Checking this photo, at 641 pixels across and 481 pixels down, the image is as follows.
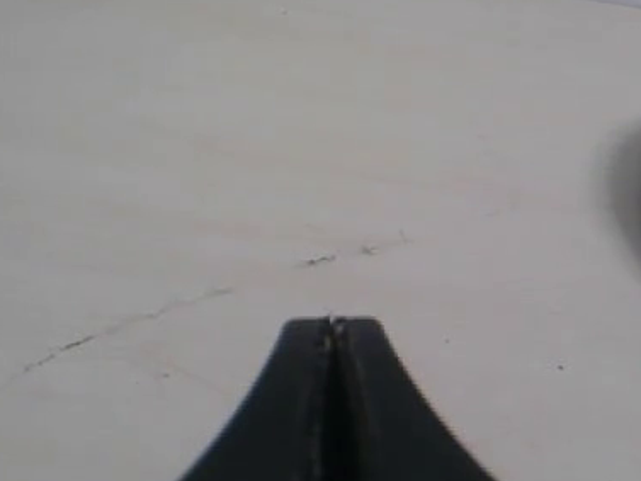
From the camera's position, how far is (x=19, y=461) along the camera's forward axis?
29.7cm

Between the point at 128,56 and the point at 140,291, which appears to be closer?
the point at 140,291

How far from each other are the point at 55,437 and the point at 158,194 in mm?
140

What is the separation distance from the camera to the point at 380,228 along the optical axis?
41.4cm

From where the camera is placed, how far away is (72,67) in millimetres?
487

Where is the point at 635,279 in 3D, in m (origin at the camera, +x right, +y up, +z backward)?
(0.152, -0.018, -0.410)

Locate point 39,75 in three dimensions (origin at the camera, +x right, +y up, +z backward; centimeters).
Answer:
(-16.1, 9.5, -47.6)

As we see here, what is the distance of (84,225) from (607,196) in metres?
0.277

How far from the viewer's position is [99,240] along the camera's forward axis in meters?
0.382

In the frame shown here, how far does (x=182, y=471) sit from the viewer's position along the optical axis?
0.991 feet

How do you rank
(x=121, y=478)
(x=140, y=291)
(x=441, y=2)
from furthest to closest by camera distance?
(x=441, y=2), (x=140, y=291), (x=121, y=478)

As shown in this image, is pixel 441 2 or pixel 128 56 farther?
pixel 441 2

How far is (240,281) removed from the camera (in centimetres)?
37.5

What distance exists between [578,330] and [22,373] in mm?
233

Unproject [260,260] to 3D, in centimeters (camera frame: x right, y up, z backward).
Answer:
(-2.7, -0.9, -38.5)

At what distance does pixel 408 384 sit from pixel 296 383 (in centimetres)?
1.3

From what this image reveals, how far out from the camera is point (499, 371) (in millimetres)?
355

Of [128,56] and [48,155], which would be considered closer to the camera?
[48,155]

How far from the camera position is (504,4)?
2.089 feet

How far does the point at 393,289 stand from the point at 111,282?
0.407ft

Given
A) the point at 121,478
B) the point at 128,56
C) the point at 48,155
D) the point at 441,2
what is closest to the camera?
the point at 121,478

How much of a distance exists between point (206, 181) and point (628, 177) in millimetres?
239

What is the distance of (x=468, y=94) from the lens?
0.524m
